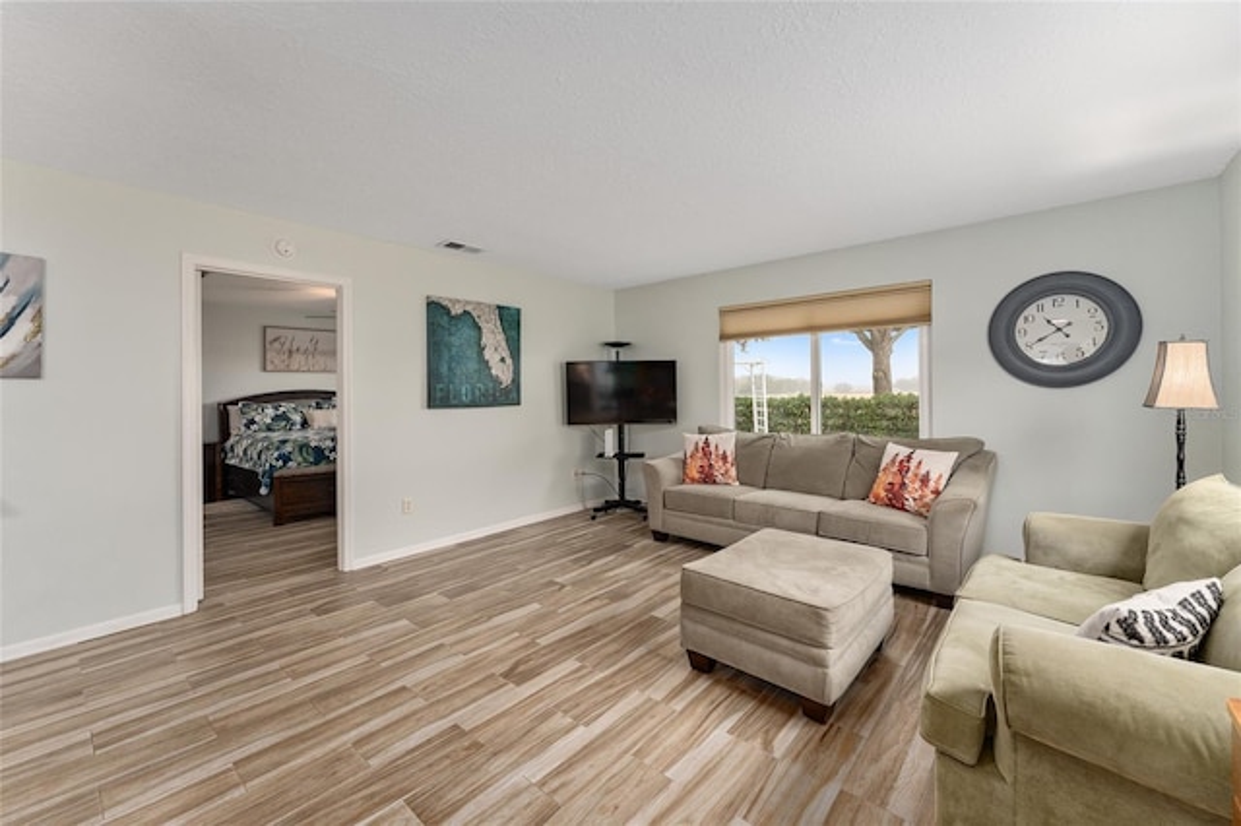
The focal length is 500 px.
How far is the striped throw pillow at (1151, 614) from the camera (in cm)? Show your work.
Edge pixels: (1077, 630), (1220, 609)
Real span ≈ 34.7 cm
Span in the image = √((1220 − 1077)² + (630 − 609)²) = 145 px
Depth = focal length × real span ÷ span in the image = 500 × 34.7 ÷ 145 = 119.7 cm
